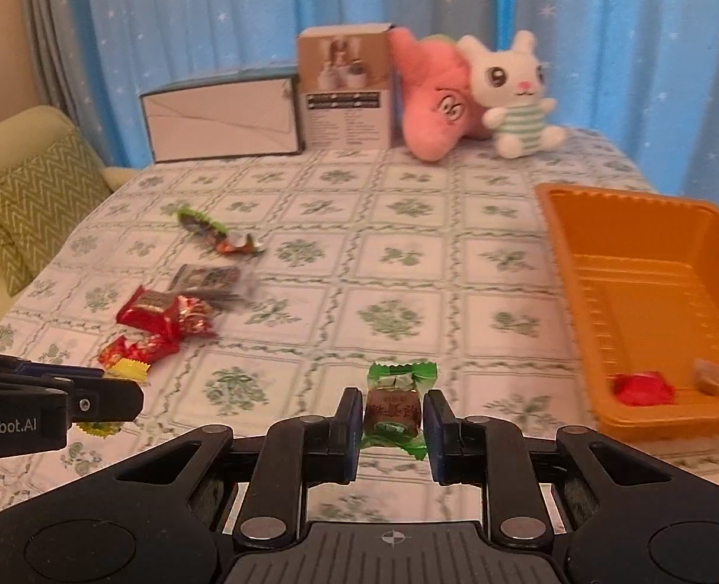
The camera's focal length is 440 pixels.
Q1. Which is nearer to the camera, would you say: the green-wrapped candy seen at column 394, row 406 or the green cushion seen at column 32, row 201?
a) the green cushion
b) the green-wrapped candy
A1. b

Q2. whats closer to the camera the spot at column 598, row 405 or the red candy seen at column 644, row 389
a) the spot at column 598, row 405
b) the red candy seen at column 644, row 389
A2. a

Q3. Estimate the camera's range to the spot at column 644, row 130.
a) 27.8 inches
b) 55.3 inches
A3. a

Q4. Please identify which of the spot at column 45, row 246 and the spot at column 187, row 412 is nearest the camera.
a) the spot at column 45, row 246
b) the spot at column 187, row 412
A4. b

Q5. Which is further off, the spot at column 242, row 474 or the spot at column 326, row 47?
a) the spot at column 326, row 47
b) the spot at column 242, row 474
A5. a

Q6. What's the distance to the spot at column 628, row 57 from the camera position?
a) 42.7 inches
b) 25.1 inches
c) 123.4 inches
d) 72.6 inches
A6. b

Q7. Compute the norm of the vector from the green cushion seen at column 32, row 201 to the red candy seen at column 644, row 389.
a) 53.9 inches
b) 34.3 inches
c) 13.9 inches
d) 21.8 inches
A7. a

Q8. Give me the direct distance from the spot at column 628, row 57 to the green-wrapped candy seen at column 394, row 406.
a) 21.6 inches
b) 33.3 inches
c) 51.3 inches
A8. b

